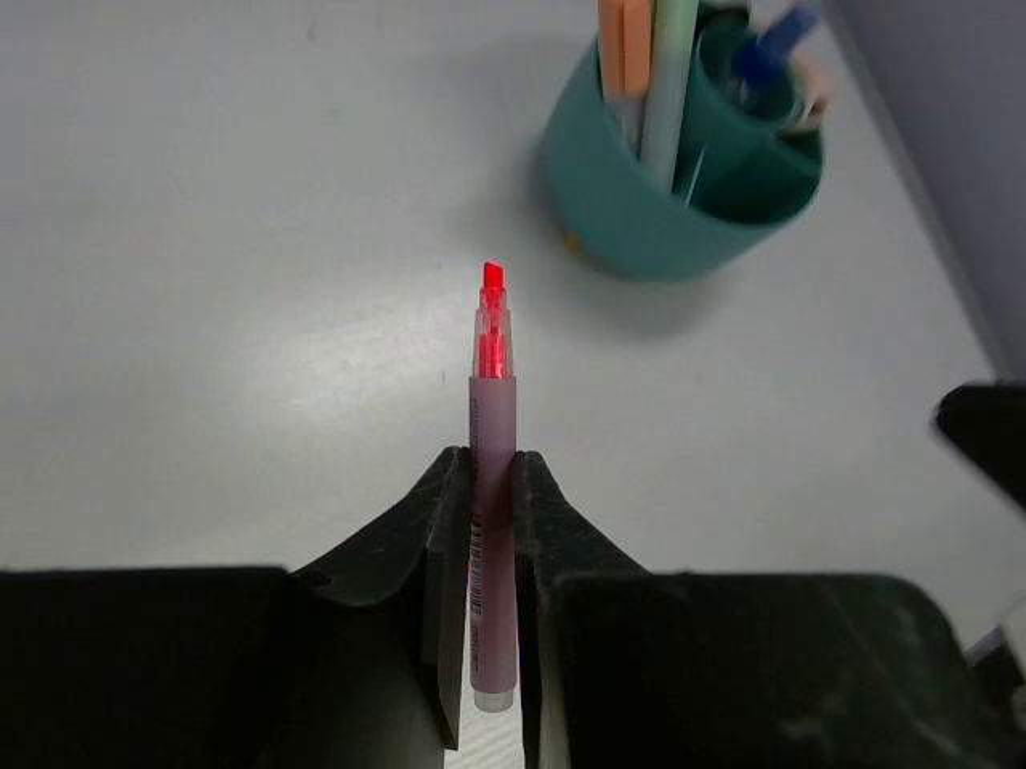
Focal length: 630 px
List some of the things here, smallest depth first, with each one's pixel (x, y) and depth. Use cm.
- orange highlighter: [626, 26], 27.5 cm
- light green pen: [659, 88], 29.3 cm
- blue marker: [762, 60], 29.6 cm
- teal pen holder: [738, 181], 36.3 cm

